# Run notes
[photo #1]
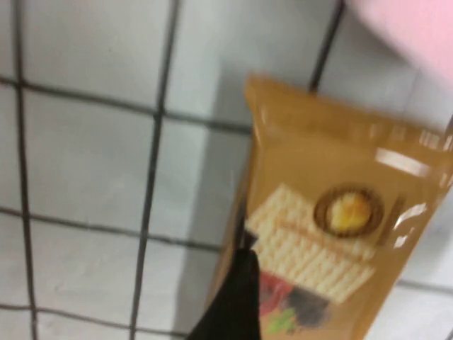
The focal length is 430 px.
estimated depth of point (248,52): 11.8 cm
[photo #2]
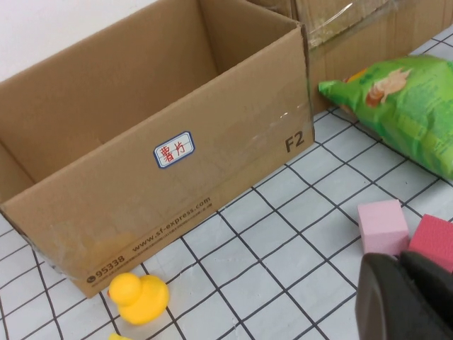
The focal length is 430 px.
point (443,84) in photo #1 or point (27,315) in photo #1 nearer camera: point (443,84) in photo #1
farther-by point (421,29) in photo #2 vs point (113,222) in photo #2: 18.1 cm
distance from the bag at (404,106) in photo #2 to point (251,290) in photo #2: 23.6 cm
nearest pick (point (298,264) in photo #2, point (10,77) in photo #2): point (298,264) in photo #2
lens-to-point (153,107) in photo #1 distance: 12.9 cm
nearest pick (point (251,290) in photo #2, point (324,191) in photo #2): point (251,290) in photo #2
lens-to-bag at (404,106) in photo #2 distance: 43.2 cm
